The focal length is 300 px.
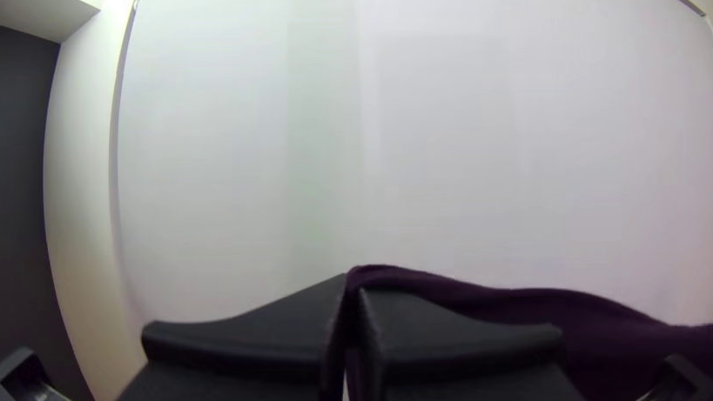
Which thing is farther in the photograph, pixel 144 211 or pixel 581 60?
pixel 144 211

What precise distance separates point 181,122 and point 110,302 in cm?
56.8

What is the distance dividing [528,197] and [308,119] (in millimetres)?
424

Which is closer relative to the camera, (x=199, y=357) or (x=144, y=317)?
(x=199, y=357)

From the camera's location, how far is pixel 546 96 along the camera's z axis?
0.465 meters

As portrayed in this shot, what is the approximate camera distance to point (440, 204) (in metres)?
0.505

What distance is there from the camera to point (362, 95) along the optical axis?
515 millimetres

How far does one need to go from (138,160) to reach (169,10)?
0.416 m

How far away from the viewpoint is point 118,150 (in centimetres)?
59.2

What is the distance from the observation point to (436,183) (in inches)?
19.87

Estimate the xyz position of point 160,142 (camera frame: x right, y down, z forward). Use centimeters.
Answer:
(-44.7, -13.5, 57.4)

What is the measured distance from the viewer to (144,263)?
1.927 feet

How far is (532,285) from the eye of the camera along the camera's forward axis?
19.10 inches

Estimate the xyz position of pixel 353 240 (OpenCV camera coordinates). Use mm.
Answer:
(-5, 71, 528)

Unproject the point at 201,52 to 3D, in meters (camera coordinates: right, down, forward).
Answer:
(-0.349, -0.338, 0.557)

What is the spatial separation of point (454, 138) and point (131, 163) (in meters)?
0.734

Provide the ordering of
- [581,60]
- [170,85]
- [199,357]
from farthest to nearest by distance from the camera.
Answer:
[170,85] → [581,60] → [199,357]

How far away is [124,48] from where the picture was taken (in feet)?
1.931

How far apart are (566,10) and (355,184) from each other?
61.5cm

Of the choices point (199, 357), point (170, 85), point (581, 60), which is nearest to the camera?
point (199, 357)

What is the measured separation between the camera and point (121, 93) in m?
0.590

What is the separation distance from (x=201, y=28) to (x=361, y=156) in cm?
50.1

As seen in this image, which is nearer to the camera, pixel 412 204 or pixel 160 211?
pixel 412 204
